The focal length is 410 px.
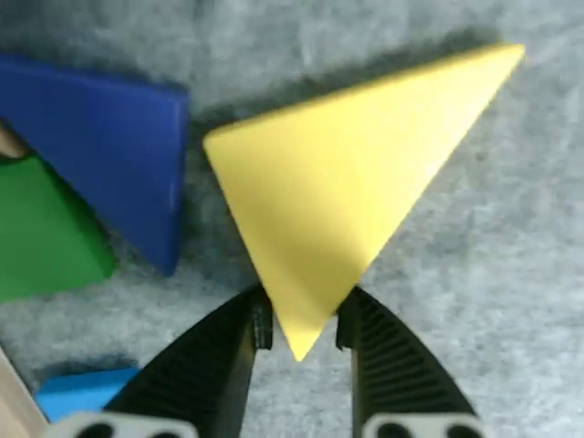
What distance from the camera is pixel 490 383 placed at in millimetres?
136

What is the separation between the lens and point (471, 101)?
8.6 centimetres

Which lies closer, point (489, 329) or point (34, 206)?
point (34, 206)

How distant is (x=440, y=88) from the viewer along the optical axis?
0.085 metres

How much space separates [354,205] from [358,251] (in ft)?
0.042

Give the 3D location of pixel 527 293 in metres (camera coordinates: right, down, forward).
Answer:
(0.065, 0.021, 0.120)

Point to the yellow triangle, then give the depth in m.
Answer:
[348,200], 0.097 m

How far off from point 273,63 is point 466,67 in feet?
0.137

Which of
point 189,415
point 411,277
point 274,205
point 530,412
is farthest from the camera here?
point 530,412

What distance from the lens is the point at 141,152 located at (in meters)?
0.095

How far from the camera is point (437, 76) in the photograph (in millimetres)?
84

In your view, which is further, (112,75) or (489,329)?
(489,329)

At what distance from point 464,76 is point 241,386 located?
85mm

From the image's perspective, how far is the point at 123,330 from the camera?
13.1 cm

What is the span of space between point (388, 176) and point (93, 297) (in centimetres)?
9.4

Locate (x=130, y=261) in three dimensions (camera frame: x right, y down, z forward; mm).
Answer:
(-50, 12, 119)

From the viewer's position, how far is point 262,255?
0.105 metres

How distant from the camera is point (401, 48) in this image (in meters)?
0.093
